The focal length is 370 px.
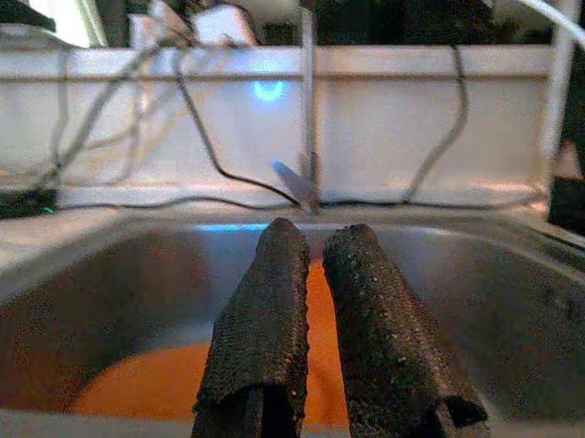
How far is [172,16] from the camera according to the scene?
0.51 m

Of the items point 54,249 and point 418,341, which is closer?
point 418,341

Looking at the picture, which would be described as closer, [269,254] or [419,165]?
[269,254]

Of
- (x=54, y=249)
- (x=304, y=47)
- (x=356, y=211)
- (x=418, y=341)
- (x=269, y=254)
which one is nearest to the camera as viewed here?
(x=418, y=341)

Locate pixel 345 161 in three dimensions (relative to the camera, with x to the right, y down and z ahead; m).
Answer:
(0.080, -0.081, 0.562)

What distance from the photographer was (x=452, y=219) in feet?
1.65

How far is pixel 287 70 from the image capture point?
52.0 cm

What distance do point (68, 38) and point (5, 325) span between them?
44.1 centimetres

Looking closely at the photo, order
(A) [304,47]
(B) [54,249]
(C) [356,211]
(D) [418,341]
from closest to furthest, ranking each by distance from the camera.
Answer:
(D) [418,341] < (B) [54,249] < (A) [304,47] < (C) [356,211]

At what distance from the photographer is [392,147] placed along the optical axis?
0.55 m

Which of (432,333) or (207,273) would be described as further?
(207,273)

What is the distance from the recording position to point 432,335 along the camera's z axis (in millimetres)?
62

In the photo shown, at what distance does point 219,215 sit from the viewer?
52.0 centimetres

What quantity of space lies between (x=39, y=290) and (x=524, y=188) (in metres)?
0.63

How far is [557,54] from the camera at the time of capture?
17.53 inches

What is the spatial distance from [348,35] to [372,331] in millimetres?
548

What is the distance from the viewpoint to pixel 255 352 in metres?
0.06

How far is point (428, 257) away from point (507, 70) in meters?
0.29

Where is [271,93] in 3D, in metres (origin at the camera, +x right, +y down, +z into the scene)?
(-0.031, -0.178, 0.536)

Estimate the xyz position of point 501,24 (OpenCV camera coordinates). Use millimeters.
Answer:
(304, -278, 531)

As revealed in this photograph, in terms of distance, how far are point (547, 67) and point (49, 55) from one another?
0.70 meters

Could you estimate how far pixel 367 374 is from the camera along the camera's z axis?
63mm

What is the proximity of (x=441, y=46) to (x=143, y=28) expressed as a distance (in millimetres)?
424
